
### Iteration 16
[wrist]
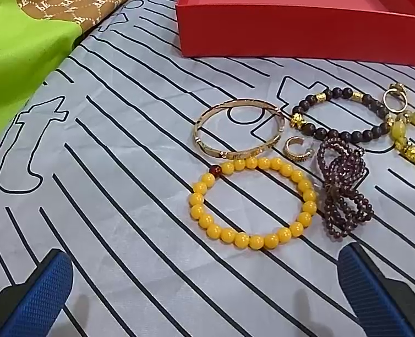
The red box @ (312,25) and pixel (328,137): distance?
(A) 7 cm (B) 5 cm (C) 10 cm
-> C

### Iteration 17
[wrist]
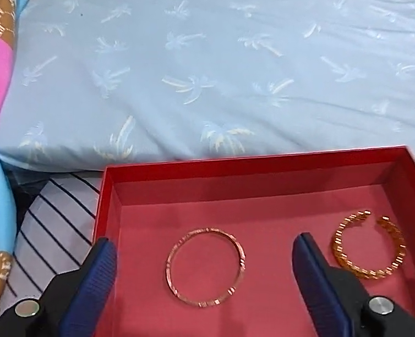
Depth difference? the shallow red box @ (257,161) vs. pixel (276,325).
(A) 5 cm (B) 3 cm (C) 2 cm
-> B
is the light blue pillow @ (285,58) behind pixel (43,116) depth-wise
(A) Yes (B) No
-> A
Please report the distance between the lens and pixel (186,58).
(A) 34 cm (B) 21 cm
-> A
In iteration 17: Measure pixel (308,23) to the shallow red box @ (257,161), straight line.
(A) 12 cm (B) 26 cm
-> B
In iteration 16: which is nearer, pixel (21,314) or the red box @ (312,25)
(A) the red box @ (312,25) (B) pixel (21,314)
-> B
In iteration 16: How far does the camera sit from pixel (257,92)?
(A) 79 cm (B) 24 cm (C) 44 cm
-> B
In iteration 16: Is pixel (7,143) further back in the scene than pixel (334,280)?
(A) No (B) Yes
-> B
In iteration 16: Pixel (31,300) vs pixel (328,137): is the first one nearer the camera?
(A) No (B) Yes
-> B
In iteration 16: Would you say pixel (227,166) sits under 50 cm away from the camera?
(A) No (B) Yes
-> B
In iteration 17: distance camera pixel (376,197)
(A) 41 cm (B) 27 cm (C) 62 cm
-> B
